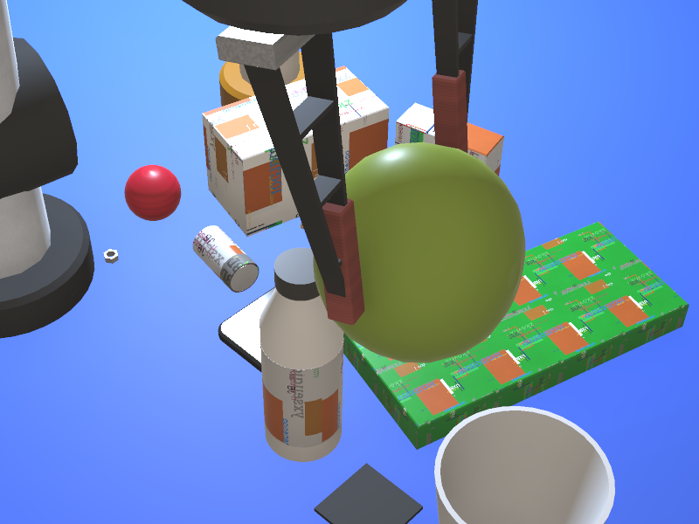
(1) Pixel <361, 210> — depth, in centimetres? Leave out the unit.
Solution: 32.5
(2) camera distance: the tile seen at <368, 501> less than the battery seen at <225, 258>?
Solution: Yes.
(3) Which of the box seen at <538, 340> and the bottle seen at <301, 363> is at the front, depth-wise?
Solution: bottle
